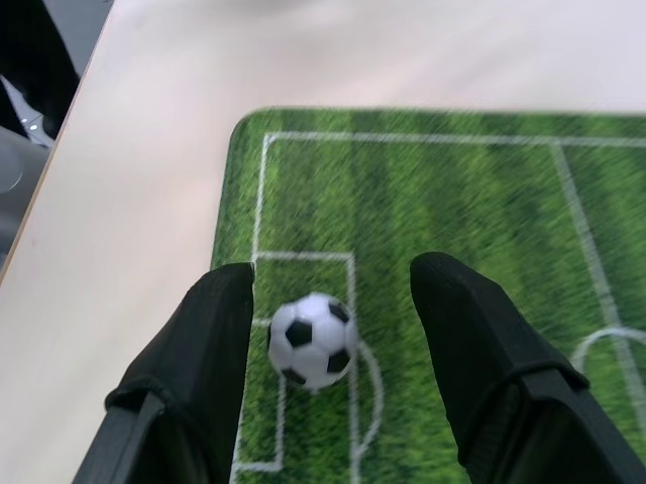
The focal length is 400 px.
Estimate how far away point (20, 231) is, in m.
0.137
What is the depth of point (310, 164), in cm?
14.4
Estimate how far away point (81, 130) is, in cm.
15.7
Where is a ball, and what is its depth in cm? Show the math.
Position in the image: (313, 340)
Edge pixels: (312, 293), (312, 388)
Size in the image = 388 - 293 = 95 px
Physical size ≈ 2.4 cm
Depth = focal length × physical size / size in the image = 400 × 2.4 / 95 = 10.1 cm
